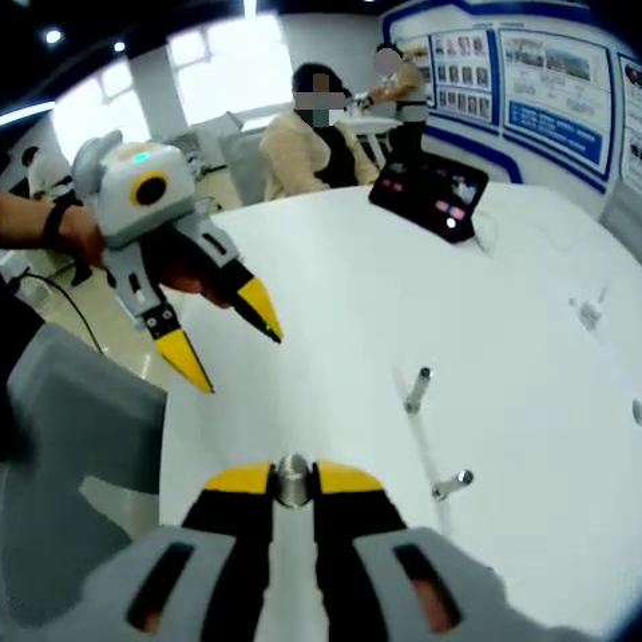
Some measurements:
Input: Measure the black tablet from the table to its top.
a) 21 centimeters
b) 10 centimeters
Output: b
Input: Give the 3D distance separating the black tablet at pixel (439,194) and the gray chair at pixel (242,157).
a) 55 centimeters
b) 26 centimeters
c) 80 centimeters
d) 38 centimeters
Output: c
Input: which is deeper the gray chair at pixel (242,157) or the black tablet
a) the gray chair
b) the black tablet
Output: a
